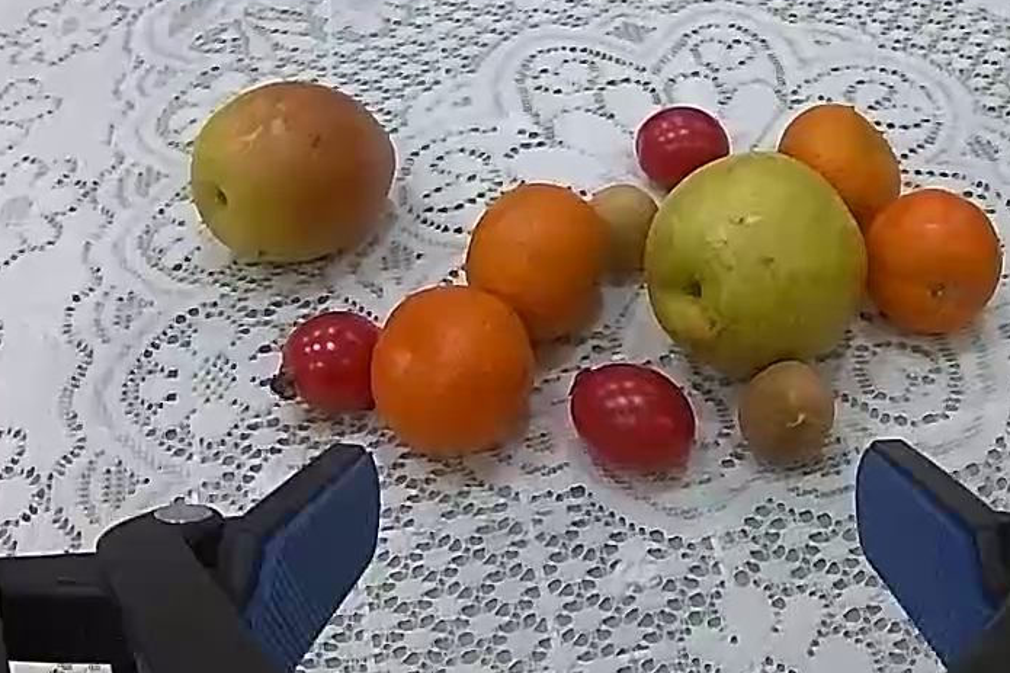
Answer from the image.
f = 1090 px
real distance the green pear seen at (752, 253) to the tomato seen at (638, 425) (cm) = 5.4
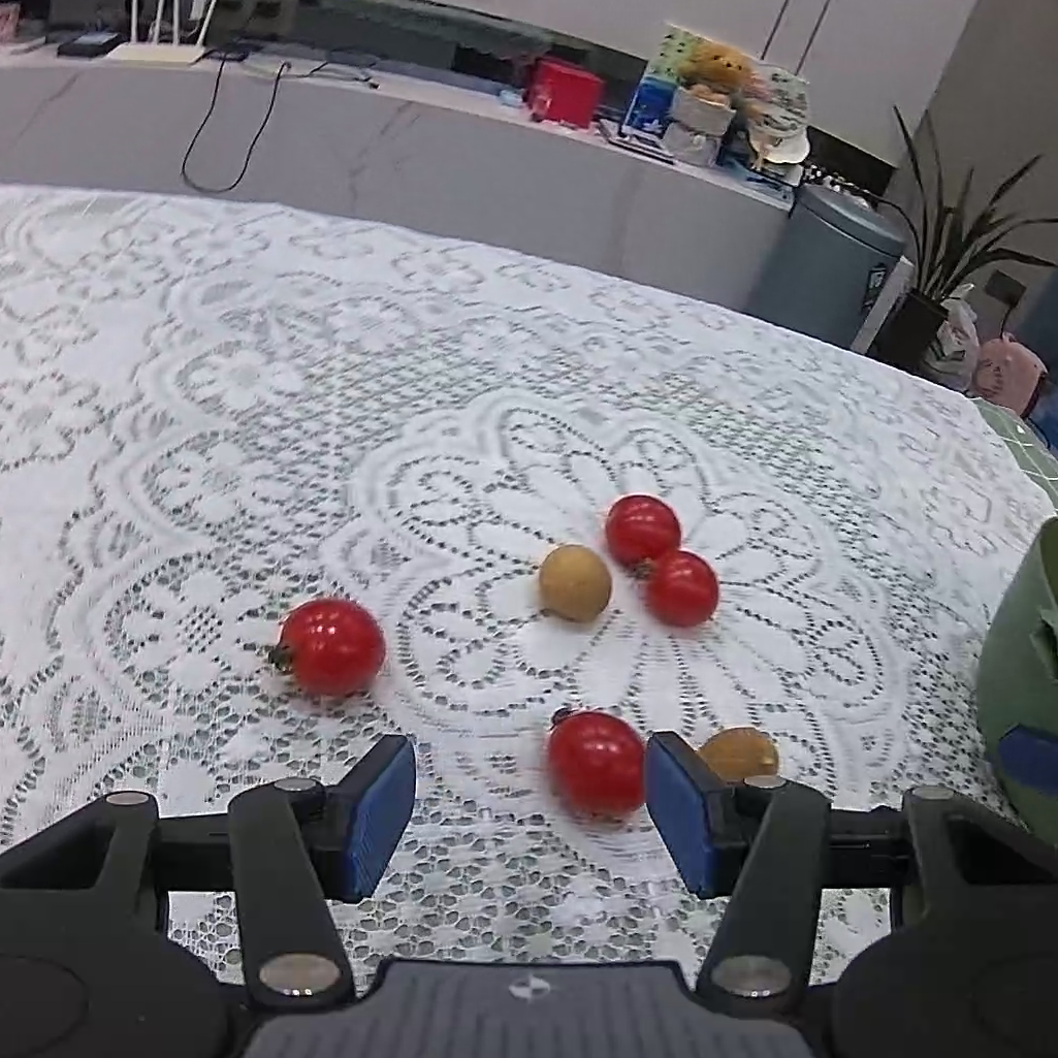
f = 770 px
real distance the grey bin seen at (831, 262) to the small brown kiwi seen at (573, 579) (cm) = 140.5
